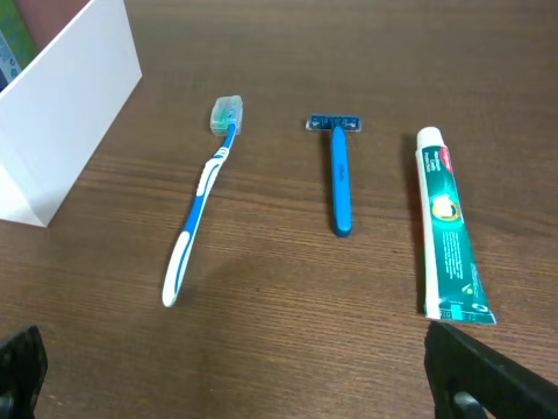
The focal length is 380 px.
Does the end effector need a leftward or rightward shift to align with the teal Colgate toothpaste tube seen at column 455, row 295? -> The teal Colgate toothpaste tube seen at column 455, row 295 is positioned to the gripper's right.
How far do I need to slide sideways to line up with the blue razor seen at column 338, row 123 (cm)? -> Relative to the jaws, the side-to-side position of the blue razor seen at column 338, row 123 is 9.0 centimetres to the right.
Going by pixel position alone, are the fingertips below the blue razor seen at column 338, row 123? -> Yes.
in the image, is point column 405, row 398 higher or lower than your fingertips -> In the image, point column 405, row 398 appears lower than the fingertips.
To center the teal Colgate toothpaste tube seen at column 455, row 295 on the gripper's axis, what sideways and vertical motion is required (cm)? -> In the gripper's frame, pointing the fingers straight at the teal Colgate toothpaste tube seen at column 455, row 295 calls for a shift of 12.7 centimetres to the right and 5.9 centimetres down.
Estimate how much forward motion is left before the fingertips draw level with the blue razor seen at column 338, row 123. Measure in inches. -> Counting only the direction the gripper points, the blue razor seen at column 338, row 123 is ahead of the jaw tips by 9.3 inches.
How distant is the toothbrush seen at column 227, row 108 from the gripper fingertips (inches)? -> Right now, the toothbrush seen at column 227, row 108 is 9.8 inches from the gripper tips.
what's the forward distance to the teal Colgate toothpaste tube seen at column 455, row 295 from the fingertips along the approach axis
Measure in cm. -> Counting only the direction the gripper points, the teal Colgate toothpaste tube seen at column 455, row 295 is ahead of the jaw tips by 9.8 centimetres.
